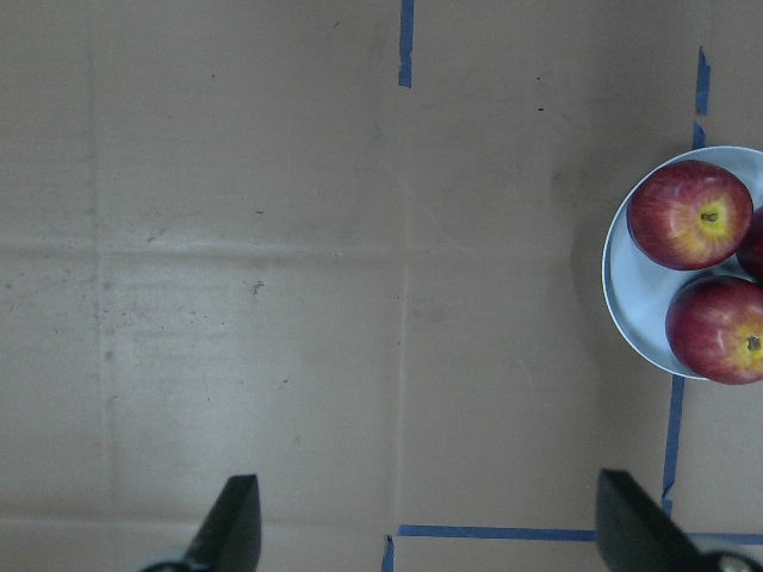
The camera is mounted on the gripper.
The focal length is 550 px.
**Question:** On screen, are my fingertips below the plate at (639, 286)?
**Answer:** yes

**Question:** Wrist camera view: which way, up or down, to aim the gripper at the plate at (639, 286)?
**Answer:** up

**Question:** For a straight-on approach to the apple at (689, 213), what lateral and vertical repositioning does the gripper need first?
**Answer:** 197 mm to the right, then 87 mm up

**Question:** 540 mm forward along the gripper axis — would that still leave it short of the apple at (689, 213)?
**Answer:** no

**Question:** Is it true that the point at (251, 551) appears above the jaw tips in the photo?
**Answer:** no

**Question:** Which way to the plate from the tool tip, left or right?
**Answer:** right

